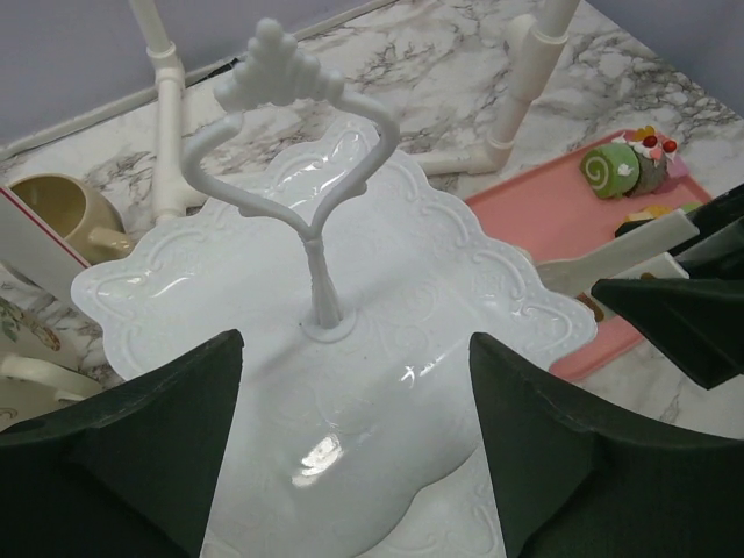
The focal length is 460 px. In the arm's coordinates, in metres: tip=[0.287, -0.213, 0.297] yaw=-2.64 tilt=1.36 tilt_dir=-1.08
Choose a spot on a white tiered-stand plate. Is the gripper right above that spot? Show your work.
White tiered-stand plate: at (347, 424)
Where the gripper would land: (354, 366)
Gap right in the image ≈ -0.002 m
Gap up in the image ≈ -0.022 m
Image right, in the arm's axes = (cos(yaw), sin(yaw)) = (cos(-2.64), sin(-2.64)) = (-0.877, -0.481)
Image up, in the arm's axes = (-sin(yaw), cos(yaw)) = (0.481, -0.877)
Move = gap right · image right + gap up · image up = -0.002 · (-0.877, -0.481) + (-0.022) · (0.481, -0.877) = (-0.009, 0.020) m
Goal = tip + move = (0.287, -0.213) + (-0.009, 0.020) = (0.278, -0.193) m
Distance to move = √((-0.009)² + 0.020²) = 0.022 m
Lined up (within 0.02 m)? 0.022 ≥ 0.02, so no
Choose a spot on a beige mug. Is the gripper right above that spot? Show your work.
Beige mug: at (97, 233)
Where the gripper would land: (354, 366)
Gap right in the image ≈ -0.224 m
Gap up in the image ≈ 0.171 m
Image right, in the arm's axes = (cos(yaw), sin(yaw)) = (cos(-2.64), sin(-2.64)) = (-0.877, -0.481)
Image up, in the arm's axes = (-sin(yaw), cos(yaw)) = (0.481, -0.877)
Move = gap right · image right + gap up · image up = -0.224 · (-0.877, -0.481) + 0.171 · (0.481, -0.877) = (0.279, -0.042) m
Goal = tip + move = (0.287, -0.213) + (0.279, -0.042) = (0.566, -0.255) m
Distance to move = √(0.279² + (-0.042)²) = 0.282 m
Lined up (within 0.02 m)? 0.282 ≥ 0.02, so no
